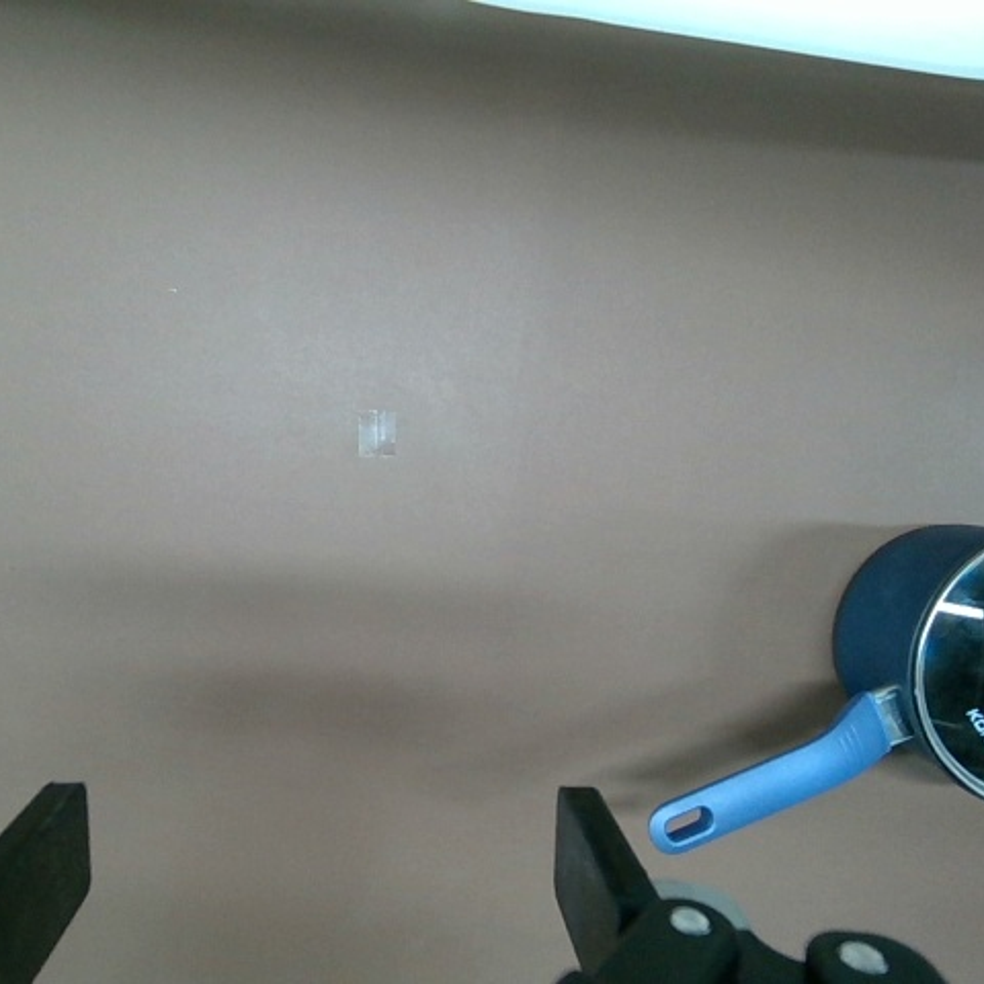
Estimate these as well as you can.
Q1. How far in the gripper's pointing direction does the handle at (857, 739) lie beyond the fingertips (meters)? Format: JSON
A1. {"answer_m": 0.288}

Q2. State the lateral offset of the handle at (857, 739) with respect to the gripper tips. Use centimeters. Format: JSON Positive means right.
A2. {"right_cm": 29.1}

